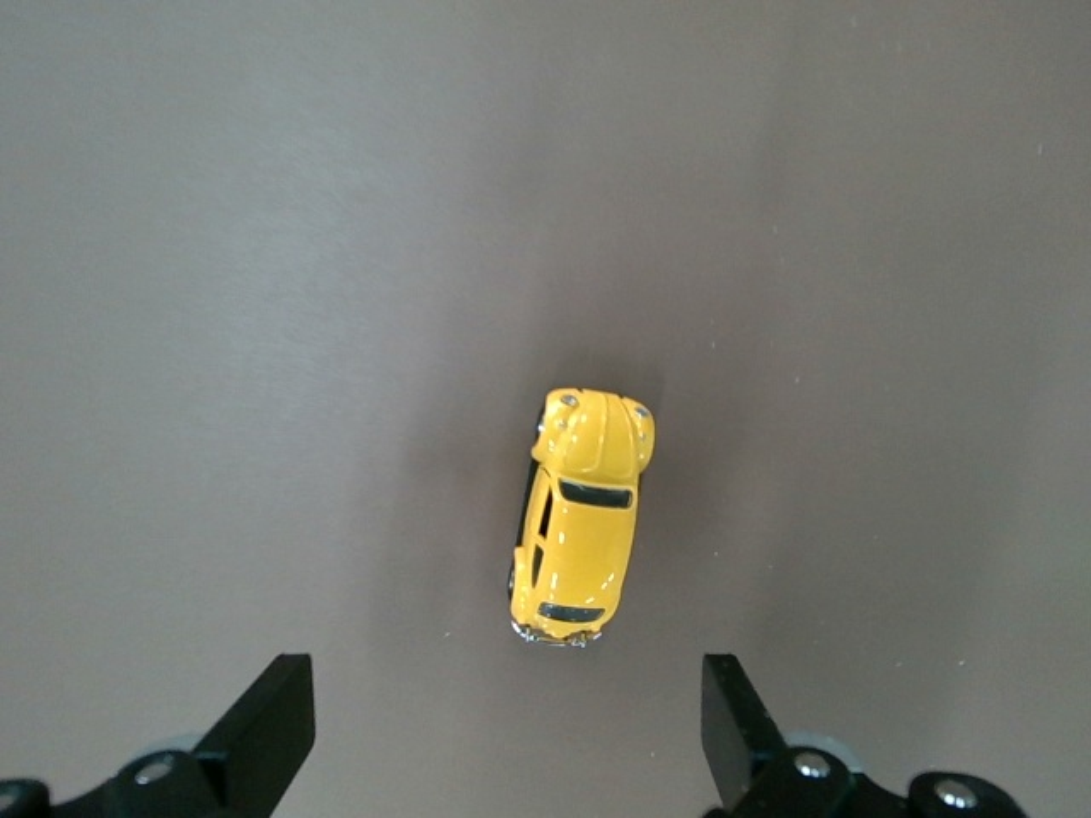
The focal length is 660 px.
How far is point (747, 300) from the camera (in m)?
0.289
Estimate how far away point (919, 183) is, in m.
0.293
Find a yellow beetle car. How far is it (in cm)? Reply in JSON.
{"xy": [592, 450], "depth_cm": 26.0}
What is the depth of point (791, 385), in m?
0.298
